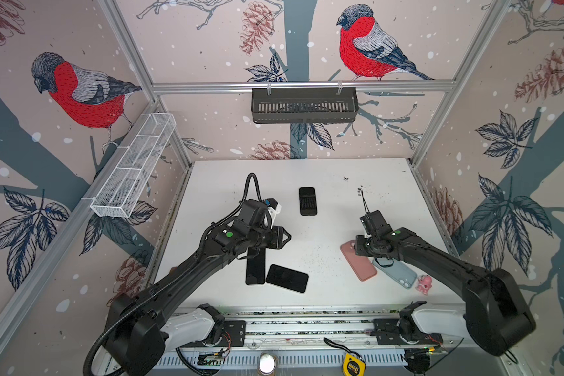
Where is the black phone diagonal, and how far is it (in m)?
(308, 206), 1.053 m
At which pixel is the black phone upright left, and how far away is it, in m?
(256, 269), 0.878 m
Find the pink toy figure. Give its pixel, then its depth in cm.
(424, 285), 81.5 cm
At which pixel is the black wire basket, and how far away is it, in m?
(270, 105), 0.956 m
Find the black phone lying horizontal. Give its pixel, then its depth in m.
(286, 281), 0.832 m
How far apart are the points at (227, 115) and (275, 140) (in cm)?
25.5
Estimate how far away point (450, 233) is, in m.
1.012
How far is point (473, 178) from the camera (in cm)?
83.6
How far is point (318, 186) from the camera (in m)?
1.132
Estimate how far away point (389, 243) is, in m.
0.629
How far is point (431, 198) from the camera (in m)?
1.140
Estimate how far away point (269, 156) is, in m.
1.263
